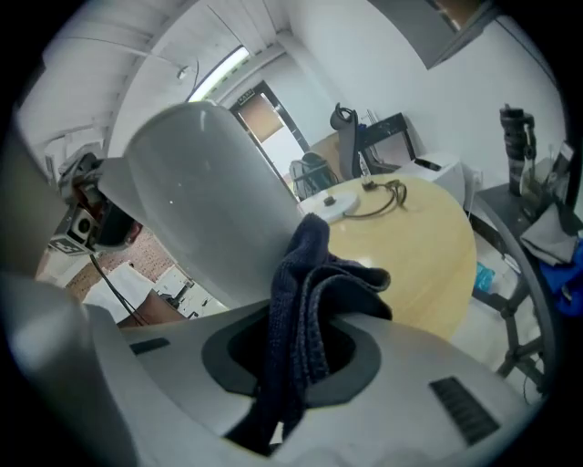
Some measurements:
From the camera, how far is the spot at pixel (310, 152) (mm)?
I'd estimate 1005 mm.

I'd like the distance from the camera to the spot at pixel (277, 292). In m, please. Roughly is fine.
Maybe 0.07 m.

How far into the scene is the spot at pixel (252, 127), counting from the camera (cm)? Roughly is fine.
The camera is 226 cm from the spot at pixel (252, 127).

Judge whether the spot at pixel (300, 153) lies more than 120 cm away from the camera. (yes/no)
yes

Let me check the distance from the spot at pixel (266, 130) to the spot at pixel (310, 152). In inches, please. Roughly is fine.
77 in

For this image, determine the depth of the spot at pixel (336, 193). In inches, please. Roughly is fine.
Close to 16 in.

